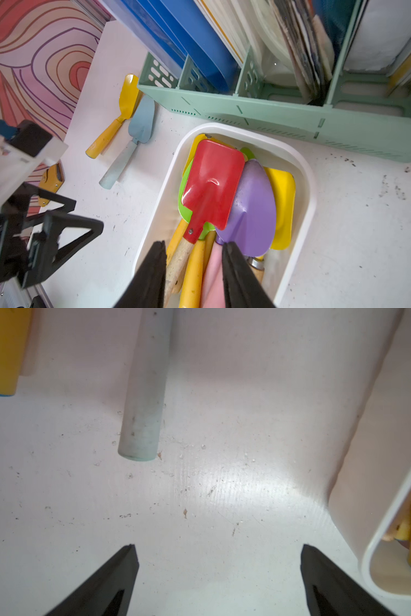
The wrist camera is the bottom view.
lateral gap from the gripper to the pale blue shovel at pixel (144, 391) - left by 4.6 centimeters
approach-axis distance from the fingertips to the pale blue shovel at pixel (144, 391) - 5.7 centimeters
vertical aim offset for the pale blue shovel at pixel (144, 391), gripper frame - up by 6.9 centimeters
